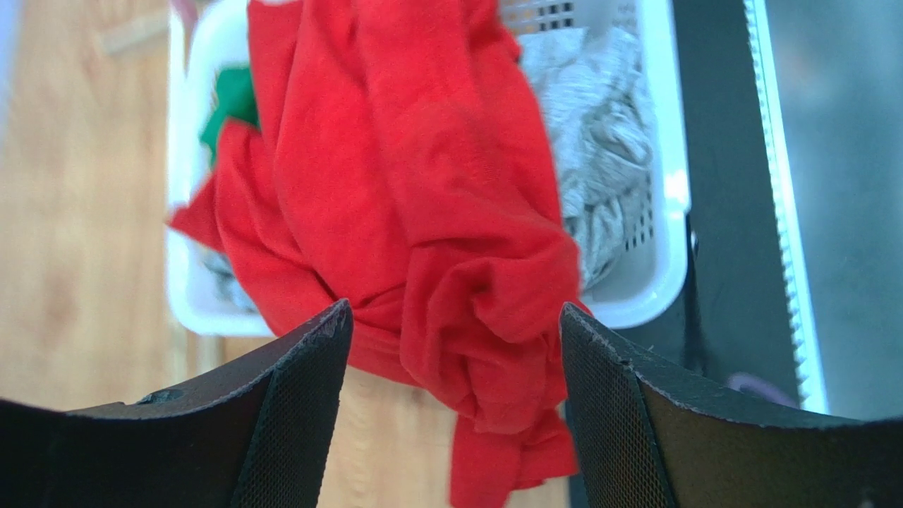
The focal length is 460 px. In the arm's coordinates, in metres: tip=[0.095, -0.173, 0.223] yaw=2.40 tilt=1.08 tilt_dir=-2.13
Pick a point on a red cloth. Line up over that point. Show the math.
Red cloth: pixel (477, 317)
Going straight down, the gripper lands at: (498, 323)
Offset right in the picture ≈ -0.010 m
Offset up in the picture ≈ 0.003 m
Picture right, in the arm's axes = (cos(yaw), sin(yaw)) = (cos(2.40), sin(2.40)) = (-0.737, 0.675)
Picture up, in the arm's axes = (-sin(yaw), cos(yaw)) = (-0.675, -0.737)
Move = offset right · picture right + offset up · picture up = -0.010 · (-0.737, 0.675) + 0.003 · (-0.675, -0.737) = (0.005, -0.009) m
Goal = tip + move = (0.095, -0.173) + (0.005, -0.009) = (0.100, -0.182) m
Length of the move = √(0.005² + (-0.009)²) = 0.010 m
Lined up before moving (within 0.02 m)? 0.010 < 0.02, so yes
